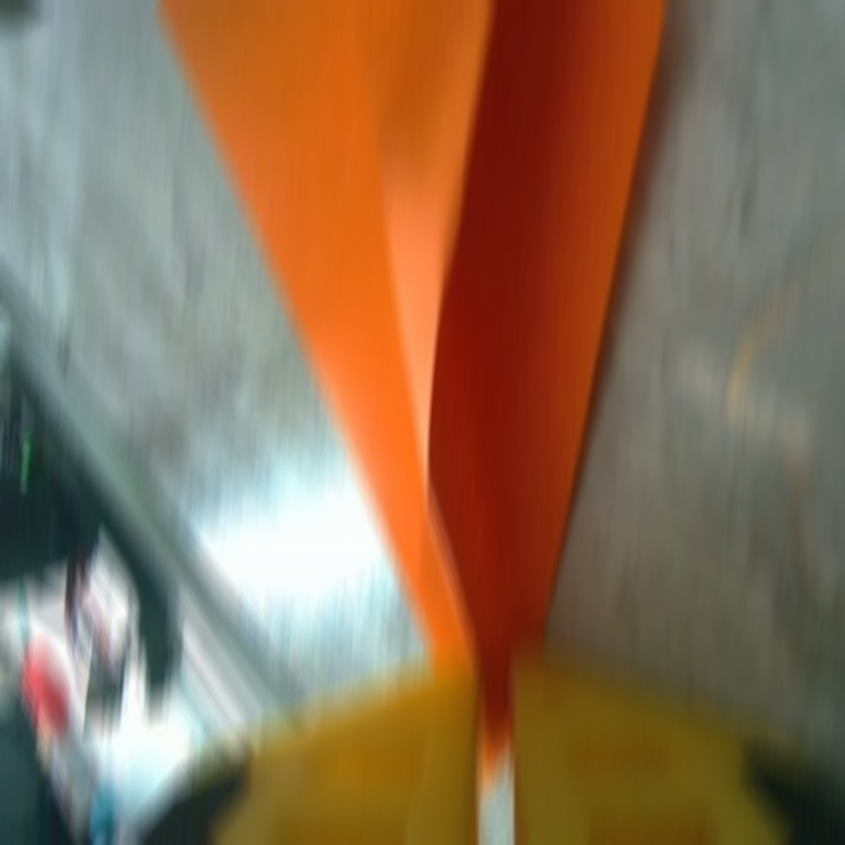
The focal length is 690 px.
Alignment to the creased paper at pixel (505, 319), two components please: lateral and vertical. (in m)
0.001 meters right, 0.051 meters up
